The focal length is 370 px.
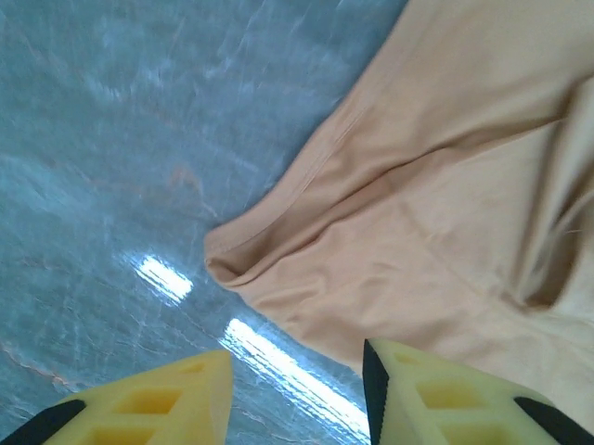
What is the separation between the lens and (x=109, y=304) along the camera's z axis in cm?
20.8

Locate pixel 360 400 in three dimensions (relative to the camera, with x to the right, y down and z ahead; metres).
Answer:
(0.041, 0.106, 0.217)

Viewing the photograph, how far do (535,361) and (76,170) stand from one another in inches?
10.85

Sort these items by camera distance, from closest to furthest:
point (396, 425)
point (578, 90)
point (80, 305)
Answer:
point (396, 425), point (578, 90), point (80, 305)

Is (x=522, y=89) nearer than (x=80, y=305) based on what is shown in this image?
Yes

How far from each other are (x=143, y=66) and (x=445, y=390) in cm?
18.7

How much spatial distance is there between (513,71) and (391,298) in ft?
0.42

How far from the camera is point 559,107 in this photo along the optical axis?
177mm

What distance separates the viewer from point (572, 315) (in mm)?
200

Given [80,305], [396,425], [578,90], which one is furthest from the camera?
[80,305]

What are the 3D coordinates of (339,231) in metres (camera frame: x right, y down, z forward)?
(0.025, 0.004, 0.193)

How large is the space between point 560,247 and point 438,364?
164 millimetres

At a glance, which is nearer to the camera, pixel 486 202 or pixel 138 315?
pixel 486 202

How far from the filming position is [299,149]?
0.610 ft

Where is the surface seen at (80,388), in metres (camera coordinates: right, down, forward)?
(-0.130, 0.101, 0.221)

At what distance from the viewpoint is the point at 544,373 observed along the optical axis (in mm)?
209

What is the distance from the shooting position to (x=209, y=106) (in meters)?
0.18

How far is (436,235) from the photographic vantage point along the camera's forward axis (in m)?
0.19

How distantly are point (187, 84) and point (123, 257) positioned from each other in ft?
0.33

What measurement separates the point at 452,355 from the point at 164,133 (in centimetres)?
20.0

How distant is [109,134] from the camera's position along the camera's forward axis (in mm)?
187

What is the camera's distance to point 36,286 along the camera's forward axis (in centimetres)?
20.7
